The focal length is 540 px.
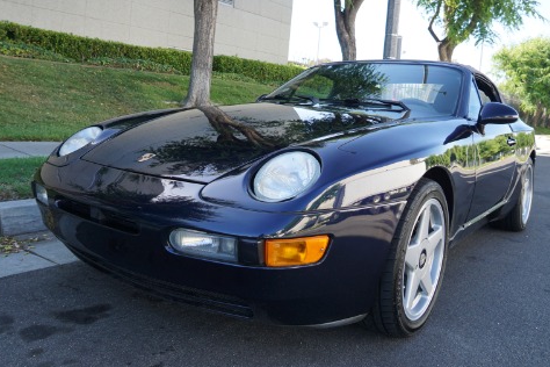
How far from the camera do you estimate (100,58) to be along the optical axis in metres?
14.7

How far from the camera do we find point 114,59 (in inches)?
590

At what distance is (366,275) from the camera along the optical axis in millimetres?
2143

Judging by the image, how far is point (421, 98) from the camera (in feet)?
11.0

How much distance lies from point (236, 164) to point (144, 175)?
396 mm

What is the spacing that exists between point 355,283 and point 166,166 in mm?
934

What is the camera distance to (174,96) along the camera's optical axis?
489 inches

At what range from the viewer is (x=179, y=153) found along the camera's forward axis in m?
2.43

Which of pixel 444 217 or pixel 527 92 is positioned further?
pixel 527 92

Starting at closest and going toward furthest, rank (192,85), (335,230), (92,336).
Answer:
1. (335,230)
2. (92,336)
3. (192,85)

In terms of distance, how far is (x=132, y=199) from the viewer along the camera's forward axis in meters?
2.16

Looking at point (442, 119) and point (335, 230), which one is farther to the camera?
point (442, 119)

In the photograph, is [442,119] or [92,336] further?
[442,119]

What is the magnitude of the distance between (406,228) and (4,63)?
35.3 ft

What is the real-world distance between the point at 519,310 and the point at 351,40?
11604 mm

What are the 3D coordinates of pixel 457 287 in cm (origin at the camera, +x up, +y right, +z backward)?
(-65, 114, -336)

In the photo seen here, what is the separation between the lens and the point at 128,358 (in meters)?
2.21

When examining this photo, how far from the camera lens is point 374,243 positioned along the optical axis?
2149 mm

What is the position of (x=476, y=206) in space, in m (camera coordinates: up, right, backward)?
(-0.14, 1.25, -3.33)

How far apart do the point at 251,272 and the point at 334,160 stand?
56 centimetres

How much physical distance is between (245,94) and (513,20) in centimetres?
1124

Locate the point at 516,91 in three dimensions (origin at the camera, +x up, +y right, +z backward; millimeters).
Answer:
(6807, 17848, -39470)

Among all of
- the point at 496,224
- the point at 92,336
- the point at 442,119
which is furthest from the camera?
the point at 496,224
